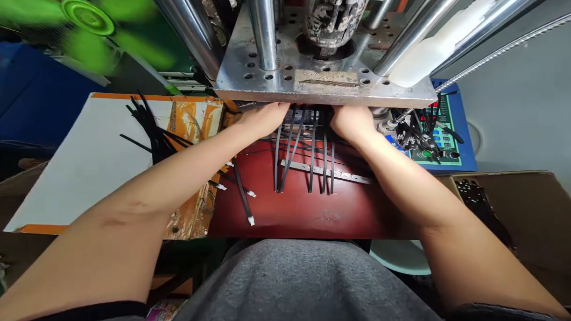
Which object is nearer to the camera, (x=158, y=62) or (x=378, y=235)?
(x=378, y=235)

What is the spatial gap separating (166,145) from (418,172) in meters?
0.493

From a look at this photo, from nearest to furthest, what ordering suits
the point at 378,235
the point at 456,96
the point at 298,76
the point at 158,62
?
the point at 298,76 < the point at 378,235 < the point at 456,96 < the point at 158,62

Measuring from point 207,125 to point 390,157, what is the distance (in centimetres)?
38.6

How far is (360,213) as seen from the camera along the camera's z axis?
0.986 feet

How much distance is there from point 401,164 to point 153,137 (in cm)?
50.5

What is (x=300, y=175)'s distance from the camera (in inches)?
12.45

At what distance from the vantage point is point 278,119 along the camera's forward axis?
281 millimetres

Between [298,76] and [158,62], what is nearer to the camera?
[298,76]

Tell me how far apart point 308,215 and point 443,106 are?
595 mm

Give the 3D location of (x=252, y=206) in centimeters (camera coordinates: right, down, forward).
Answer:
(-6.6, 12.2, 30.3)

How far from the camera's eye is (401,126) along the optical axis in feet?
1.290

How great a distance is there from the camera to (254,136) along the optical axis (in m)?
0.271

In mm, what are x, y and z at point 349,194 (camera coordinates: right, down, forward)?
(136, 94, 306)

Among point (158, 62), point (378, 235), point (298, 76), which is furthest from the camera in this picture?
point (158, 62)

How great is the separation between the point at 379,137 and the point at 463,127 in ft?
1.409

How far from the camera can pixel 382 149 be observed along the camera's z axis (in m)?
0.236

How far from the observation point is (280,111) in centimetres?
27.8

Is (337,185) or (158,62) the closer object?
(337,185)

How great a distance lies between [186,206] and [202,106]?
0.299 meters

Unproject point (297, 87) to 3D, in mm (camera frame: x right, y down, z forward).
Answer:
(15, -120, 174)

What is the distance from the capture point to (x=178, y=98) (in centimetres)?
36.1

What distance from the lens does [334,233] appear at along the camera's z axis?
287 mm
